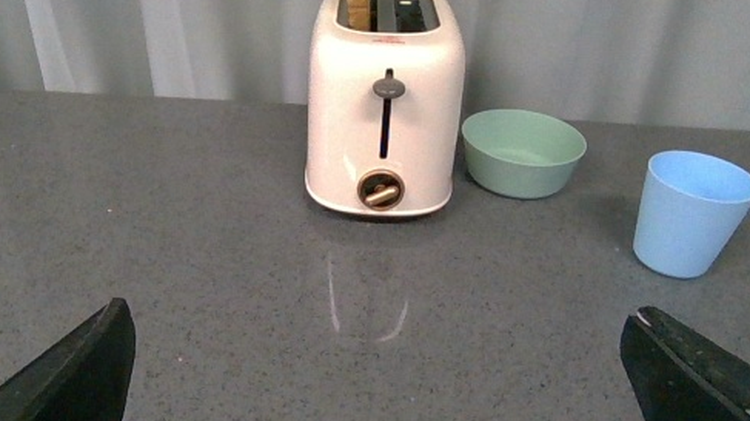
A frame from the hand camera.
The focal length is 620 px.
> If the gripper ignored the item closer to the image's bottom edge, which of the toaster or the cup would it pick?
the toaster
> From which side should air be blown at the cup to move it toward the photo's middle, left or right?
right
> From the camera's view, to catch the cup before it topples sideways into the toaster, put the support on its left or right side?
left
